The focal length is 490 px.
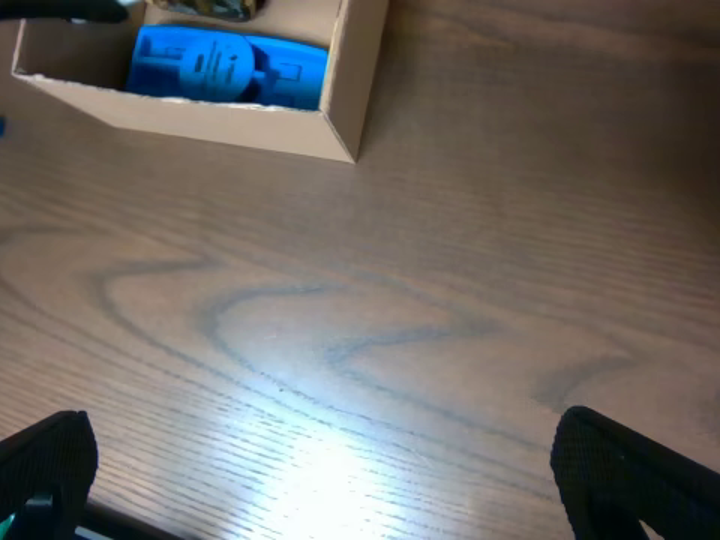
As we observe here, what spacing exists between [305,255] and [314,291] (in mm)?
26

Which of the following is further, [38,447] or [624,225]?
[624,225]

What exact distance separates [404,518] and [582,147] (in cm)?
26.3

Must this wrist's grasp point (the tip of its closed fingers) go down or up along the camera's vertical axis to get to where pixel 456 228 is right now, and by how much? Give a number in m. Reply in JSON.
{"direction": "up", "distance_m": 0.061}

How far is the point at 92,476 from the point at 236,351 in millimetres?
250

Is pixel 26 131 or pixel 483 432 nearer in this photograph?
pixel 483 432

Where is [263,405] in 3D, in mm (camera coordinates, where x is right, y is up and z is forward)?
(-68, -95, 336)

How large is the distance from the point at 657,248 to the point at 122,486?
0.40 metres

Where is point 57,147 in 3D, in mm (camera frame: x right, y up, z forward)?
(-240, 97, 365)

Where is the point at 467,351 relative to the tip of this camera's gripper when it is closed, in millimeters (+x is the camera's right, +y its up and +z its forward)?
(76, -18, 225)

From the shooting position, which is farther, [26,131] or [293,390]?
[26,131]

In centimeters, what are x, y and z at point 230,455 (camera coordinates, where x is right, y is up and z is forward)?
(-9.2, -13.1, 33.8)

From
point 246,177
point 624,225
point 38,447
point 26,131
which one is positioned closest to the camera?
point 38,447

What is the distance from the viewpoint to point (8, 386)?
364 millimetres

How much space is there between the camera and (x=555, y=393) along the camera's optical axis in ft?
1.02

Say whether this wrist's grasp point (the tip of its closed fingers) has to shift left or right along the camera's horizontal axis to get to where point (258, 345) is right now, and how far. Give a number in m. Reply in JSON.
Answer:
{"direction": "left", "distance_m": 0.063}

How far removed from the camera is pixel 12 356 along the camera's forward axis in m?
0.36

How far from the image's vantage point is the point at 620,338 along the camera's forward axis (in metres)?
0.31

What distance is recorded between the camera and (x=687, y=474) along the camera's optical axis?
68mm

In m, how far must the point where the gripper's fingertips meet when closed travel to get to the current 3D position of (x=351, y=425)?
0.24

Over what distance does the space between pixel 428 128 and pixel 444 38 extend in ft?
0.20

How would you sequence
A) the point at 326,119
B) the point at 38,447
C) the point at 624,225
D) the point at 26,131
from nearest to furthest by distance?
1. the point at 38,447
2. the point at 326,119
3. the point at 624,225
4. the point at 26,131

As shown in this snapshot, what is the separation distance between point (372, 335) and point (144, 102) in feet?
0.65

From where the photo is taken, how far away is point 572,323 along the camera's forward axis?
31.2cm

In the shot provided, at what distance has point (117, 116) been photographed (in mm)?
318

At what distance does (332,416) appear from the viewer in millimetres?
330

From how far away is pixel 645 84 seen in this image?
31.1cm
